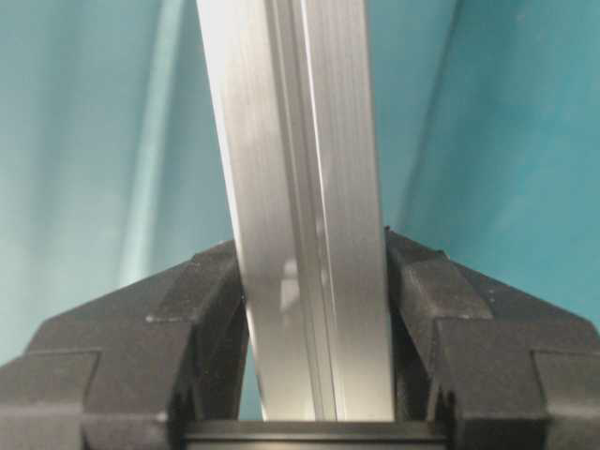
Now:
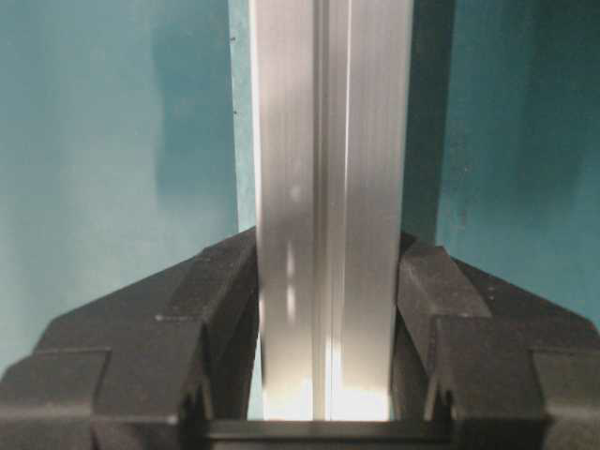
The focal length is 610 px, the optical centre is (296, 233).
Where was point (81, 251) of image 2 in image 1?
[74, 163]
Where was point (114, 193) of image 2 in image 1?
[95, 140]
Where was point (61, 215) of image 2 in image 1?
[69, 145]
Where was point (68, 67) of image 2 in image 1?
[88, 85]
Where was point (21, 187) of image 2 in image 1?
[55, 130]
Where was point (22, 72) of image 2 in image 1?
[68, 83]
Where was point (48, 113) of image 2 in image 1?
[75, 101]
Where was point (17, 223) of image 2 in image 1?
[48, 146]
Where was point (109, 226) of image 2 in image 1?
[89, 154]
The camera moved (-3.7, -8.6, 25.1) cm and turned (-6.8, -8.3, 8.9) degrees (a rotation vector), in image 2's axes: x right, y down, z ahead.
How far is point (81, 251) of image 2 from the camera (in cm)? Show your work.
In image 1: (74, 163)
Lens distortion: small
Without the rotation = (74, 163) rotated by (6.8, 8.3, -8.9) degrees = (153, 121)
Shift in y = 121 - 251 = -130 px
Pixels from centre = 121 - 233 = -112 px
Depth = (focal length * move down - pixels from centre * move ahead) / shift = (610 * (-8.6) - (-112) * 25.1) / (-130) = (-5246 - (-2811.2)) / (-130) = -2434.8 / (-130) = 18.7 cm
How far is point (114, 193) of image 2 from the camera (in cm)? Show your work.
In image 1: (95, 140)
Lens distortion: small
Without the rotation = (95, 140) rotated by (6.8, 8.3, -8.9) degrees = (168, 95)
Shift in y = 95 - 193 = -98 px
Pixels from centre = 95 - 233 = -138 px
Depth = (focal length * move down - pixels from centre * move ahead) / shift = (610 * (-8.6) - (-138) * 25.1) / (-98) = (-5246 - (-3463.8)) / (-98) = -1782.2 / (-98) = 18.2 cm
